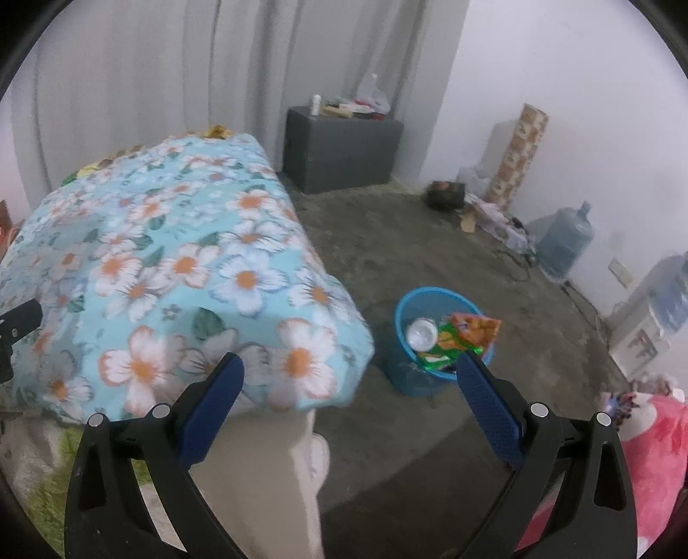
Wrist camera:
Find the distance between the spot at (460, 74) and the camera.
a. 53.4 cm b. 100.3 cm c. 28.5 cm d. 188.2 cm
b
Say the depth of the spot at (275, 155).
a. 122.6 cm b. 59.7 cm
a
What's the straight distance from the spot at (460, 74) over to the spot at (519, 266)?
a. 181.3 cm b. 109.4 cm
b
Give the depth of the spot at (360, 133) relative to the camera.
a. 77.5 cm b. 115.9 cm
b
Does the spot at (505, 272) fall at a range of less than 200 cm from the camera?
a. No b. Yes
b
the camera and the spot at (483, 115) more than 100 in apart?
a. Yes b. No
b
